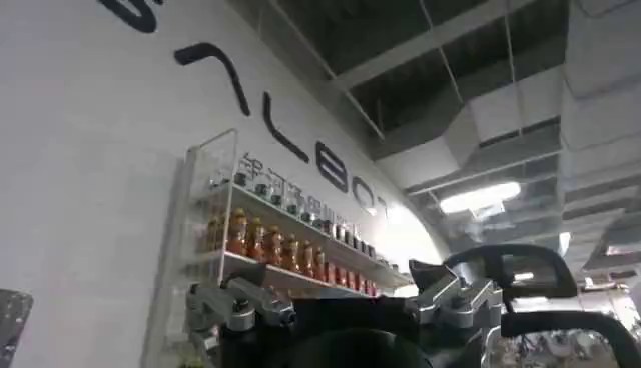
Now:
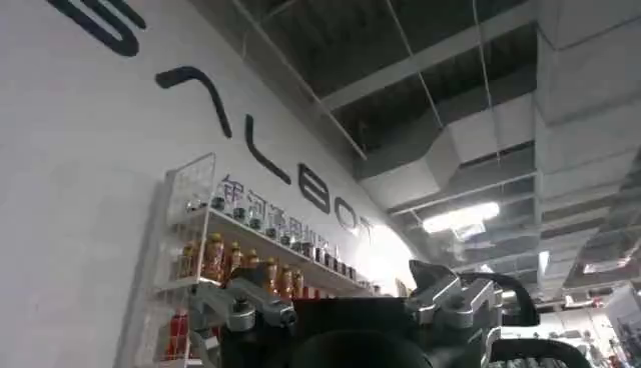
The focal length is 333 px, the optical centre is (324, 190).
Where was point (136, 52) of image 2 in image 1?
[154, 28]
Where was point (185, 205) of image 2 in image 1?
[208, 181]
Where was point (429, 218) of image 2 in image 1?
[446, 198]
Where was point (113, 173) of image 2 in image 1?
[137, 149]
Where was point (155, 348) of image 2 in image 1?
[185, 319]
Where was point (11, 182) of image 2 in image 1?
[43, 157]
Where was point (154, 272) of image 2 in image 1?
[180, 246]
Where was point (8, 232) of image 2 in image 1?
[43, 205]
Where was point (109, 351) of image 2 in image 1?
[141, 320]
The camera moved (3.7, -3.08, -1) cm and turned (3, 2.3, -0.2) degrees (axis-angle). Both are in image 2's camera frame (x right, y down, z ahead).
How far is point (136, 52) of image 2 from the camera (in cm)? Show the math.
Same point in image 1: (154, 28)
Lens distortion: small
Corrected for the turn = (154, 28) rotated by (-3, -2.3, 0.2) degrees = (142, 45)
Shift in y = 45 - 52 = -7 px, too small to triangulate
Depth by eye: about 167.0 cm
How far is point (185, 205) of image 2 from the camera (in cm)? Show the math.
Same point in image 1: (208, 181)
Lens distortion: small
Corrected for the turn = (208, 181) rotated by (-3, -2.3, 0.2) degrees = (193, 198)
Shift in x = 193 - 185 = 8 px, too small to triangulate
Depth by eye: about 150.0 cm
